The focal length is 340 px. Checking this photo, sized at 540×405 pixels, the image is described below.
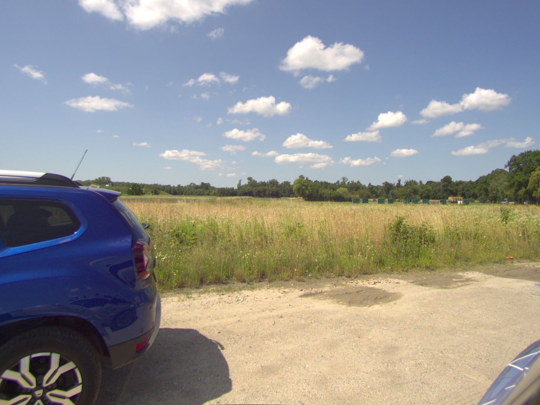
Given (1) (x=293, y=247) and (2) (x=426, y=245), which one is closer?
(1) (x=293, y=247)

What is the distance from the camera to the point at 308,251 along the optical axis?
7.33 meters

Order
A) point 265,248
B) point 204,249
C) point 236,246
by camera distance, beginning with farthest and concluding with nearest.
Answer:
point 265,248
point 236,246
point 204,249

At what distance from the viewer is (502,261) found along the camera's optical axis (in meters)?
8.67

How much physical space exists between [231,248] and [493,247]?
7.48 metres

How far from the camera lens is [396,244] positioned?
29.4 ft

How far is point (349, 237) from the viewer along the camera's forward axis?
892cm

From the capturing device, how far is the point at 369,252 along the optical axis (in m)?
7.74

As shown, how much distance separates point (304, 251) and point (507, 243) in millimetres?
6468

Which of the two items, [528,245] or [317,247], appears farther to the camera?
[528,245]

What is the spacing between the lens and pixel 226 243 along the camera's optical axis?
7.70 m

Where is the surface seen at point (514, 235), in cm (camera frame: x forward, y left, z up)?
(1024, -712, -93)

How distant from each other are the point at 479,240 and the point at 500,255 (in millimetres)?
837

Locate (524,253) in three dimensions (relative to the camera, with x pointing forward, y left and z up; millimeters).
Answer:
(8975, -6473, -1246)

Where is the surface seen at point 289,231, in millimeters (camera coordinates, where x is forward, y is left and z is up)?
(8946, -492, -722)

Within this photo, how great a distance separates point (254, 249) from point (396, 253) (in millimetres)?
3556

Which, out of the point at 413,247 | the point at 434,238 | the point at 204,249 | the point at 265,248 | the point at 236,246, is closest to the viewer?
the point at 204,249

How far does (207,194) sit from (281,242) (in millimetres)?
26379

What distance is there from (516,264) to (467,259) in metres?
1.21

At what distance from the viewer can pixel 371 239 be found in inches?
314

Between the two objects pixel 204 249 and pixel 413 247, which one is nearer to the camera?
pixel 204 249

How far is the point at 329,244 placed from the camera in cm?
800

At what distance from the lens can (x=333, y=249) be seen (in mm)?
7621
